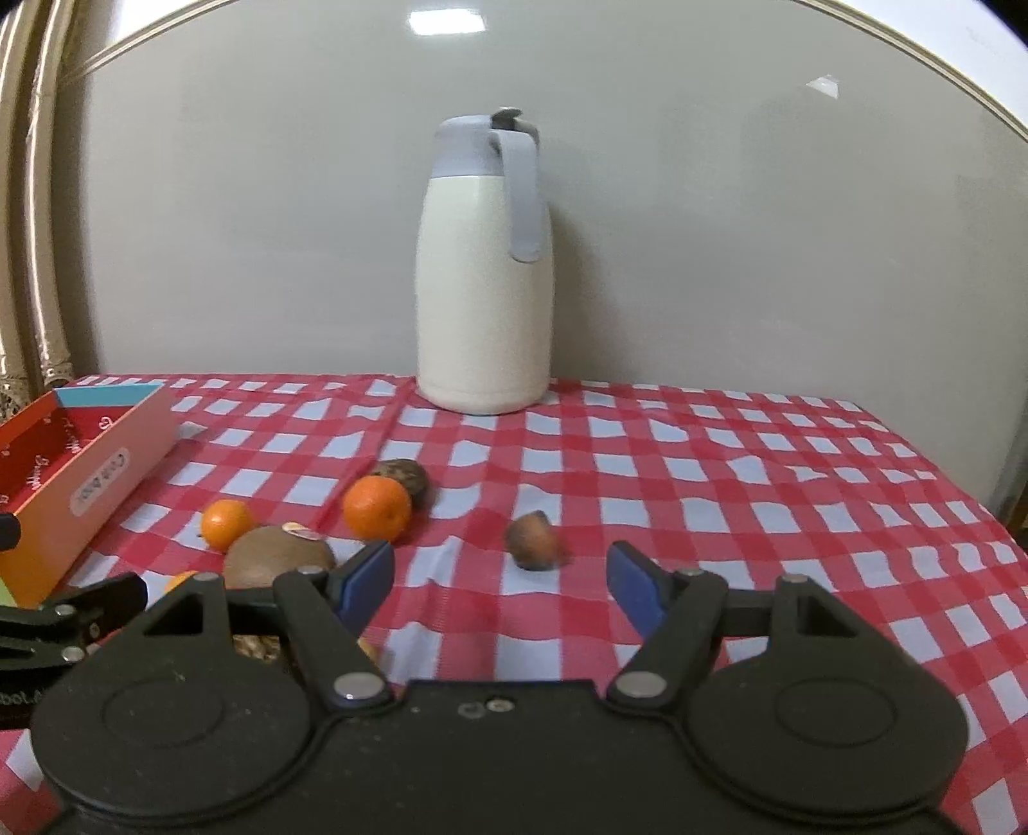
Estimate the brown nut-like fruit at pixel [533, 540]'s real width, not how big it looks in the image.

2.6 cm.

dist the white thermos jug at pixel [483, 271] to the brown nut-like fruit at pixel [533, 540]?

23.4 cm.

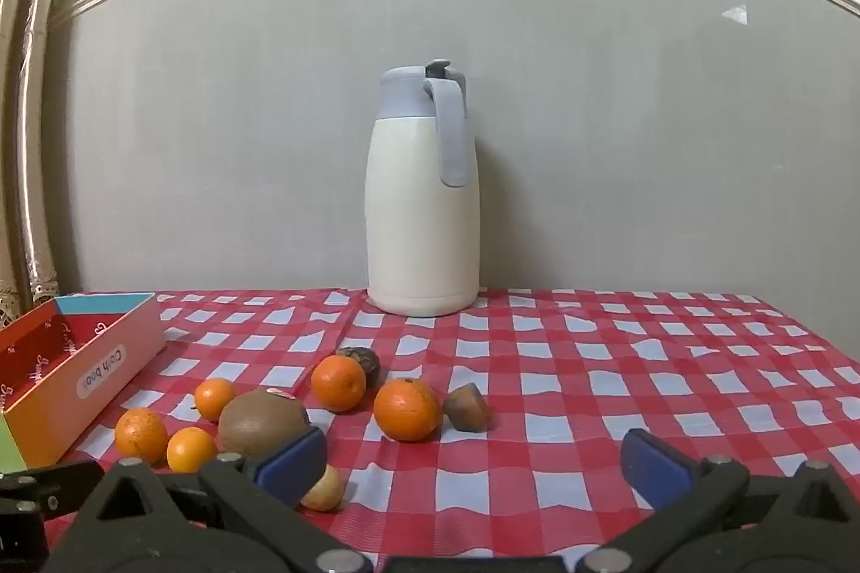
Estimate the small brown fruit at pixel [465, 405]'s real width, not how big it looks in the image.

2.5 cm.

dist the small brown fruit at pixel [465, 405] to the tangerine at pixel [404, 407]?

3.9 cm.

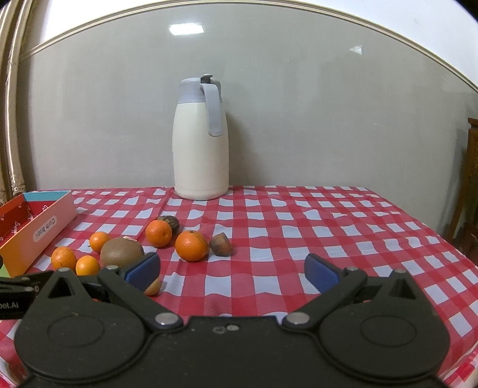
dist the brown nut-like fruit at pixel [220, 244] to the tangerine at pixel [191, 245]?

3.7 cm.

